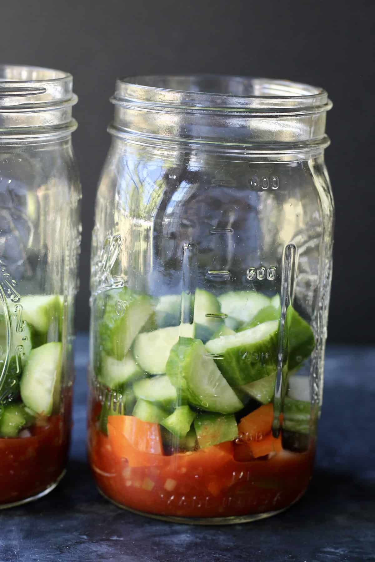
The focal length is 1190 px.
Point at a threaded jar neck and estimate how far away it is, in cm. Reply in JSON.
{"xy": [221, 110], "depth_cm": 45.8}
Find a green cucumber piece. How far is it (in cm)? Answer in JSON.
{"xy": [200, 378], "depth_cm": 47.1}
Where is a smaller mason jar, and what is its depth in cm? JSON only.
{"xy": [210, 298], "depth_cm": 47.2}
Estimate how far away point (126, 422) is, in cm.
48.8
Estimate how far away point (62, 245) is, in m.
0.496
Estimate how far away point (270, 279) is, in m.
0.477
